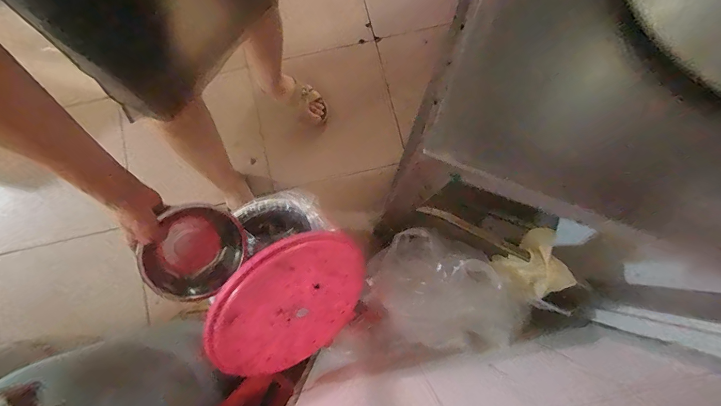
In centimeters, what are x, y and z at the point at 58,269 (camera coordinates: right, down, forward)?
(-87.3, 19.3, 100.8)

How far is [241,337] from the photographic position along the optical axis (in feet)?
1.60

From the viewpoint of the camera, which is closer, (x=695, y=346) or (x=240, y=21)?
(x=695, y=346)

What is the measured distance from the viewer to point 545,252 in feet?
1.82

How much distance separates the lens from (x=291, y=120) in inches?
40.52

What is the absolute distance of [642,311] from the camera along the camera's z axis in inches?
20.68

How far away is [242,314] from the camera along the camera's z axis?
0.48 meters

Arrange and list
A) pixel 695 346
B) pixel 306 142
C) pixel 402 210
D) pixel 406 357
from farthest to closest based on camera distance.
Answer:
pixel 306 142 → pixel 402 210 → pixel 406 357 → pixel 695 346

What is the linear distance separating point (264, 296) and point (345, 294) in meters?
0.15

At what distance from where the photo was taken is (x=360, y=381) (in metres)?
0.58

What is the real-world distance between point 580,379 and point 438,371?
0.628ft

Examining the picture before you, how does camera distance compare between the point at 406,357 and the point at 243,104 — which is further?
the point at 243,104

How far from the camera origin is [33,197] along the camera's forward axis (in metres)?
1.06

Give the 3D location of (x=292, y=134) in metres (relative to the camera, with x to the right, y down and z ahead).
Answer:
(-0.201, -0.203, 1.032)

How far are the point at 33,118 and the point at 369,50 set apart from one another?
0.91m

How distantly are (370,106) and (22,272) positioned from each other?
43.08 inches

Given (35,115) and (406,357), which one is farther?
(406,357)

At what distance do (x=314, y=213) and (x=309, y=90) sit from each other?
48.5 cm

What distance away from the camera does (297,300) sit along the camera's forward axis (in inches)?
20.84

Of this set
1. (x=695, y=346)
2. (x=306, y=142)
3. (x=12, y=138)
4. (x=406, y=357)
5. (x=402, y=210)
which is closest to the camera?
(x=12, y=138)

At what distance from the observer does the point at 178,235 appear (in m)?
0.55

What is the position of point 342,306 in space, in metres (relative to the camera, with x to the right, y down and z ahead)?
(-0.032, 0.181, 0.608)

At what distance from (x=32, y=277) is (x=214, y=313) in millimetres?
894
